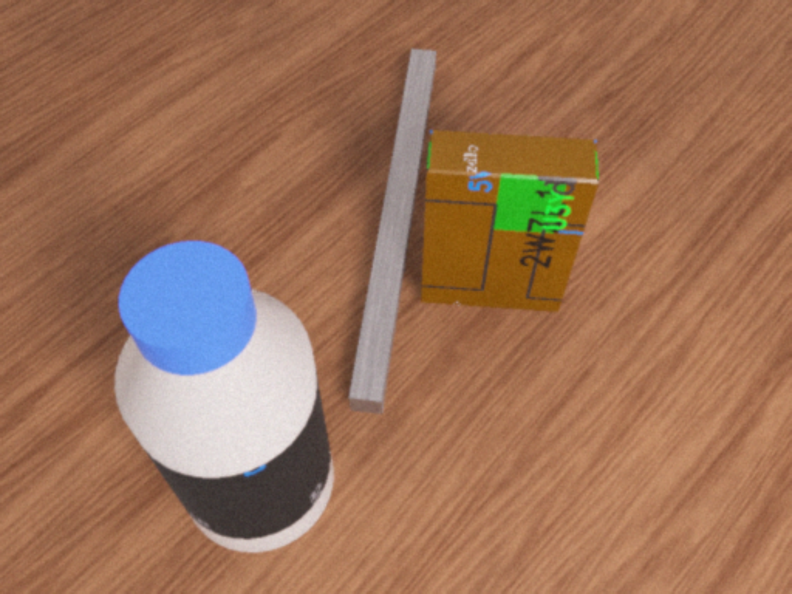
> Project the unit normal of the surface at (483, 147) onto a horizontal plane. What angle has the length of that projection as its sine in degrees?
0
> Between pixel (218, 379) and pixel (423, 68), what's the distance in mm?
240
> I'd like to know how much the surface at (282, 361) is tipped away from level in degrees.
60
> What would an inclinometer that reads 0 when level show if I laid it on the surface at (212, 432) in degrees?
60
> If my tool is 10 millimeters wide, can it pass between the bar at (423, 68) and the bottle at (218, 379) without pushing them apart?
Yep.
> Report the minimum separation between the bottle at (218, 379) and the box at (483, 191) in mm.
68
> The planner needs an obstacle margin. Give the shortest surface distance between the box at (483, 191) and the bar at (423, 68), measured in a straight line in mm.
8
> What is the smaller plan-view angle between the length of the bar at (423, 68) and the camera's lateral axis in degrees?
82
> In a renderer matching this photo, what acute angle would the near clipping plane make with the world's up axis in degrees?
57
